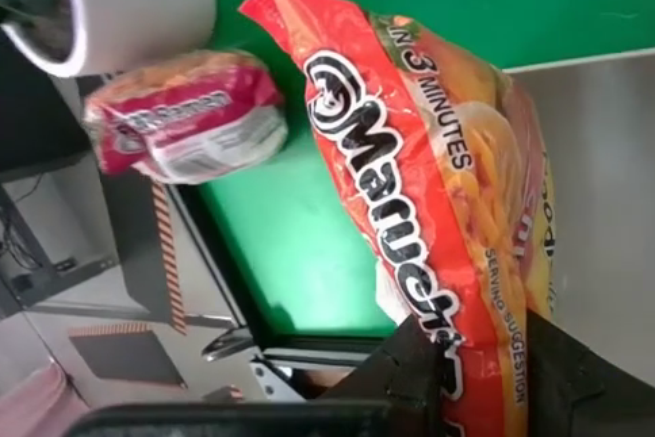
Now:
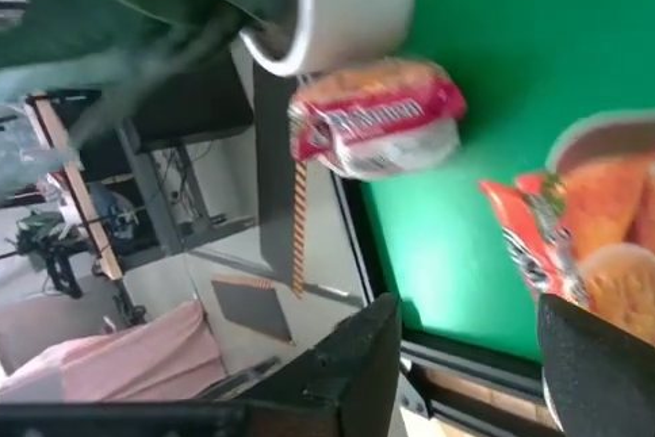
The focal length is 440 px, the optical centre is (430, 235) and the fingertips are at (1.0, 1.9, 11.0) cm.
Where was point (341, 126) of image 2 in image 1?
[147, 127]
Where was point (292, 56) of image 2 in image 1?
[75, 54]
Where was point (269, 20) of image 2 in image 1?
[38, 15]
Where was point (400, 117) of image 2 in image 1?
[209, 109]
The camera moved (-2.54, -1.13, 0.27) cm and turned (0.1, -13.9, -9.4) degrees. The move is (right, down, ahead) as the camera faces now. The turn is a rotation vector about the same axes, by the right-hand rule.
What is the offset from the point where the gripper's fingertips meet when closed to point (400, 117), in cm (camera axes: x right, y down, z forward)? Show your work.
In image 1: (209, 109)
Lens distortion: small
Without the rotation = (209, 109) rotated by (-0.1, 13.9, 9.4) degrees = (351, 96)
Disparity in x = 351 − 400 = -49 px
Pixels from centre = 351 − 430 = -79 px
Depth = (focal length × move right − pixels from centre × move ahead) ÷ disparity = (440 × (-2.54) − (-79) × 0.27) ÷ (-49) = (-1117.6 − (-21.33)) ÷ (-49) = -1096.27 ÷ (-49) = 22.4 cm
Right of the camera = (x − centre x) × depth ÷ focal length = (400 − 430) × 22.4 ÷ 440 = -1.5 cm
Down from the camera = (y − centre y) × depth ÷ focal length = (117 − 235) × 22.4 ÷ 440 = -6.0 cm
Offset = (right, down, depth) − fingertips = (-1.5, -6.0, 22.4) − (1.0, 1.9, 11.0) = (-2.5, -7.9, 11.4) cm
If I closed now, would that point be between the fingertips? no
